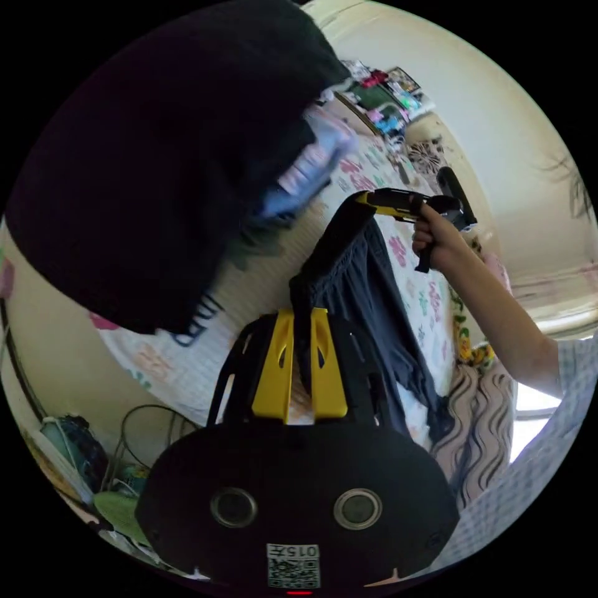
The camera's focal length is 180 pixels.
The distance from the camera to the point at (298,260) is 36.7 cm.
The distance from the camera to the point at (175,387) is 23.7 cm.
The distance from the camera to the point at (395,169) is 95.8 cm.
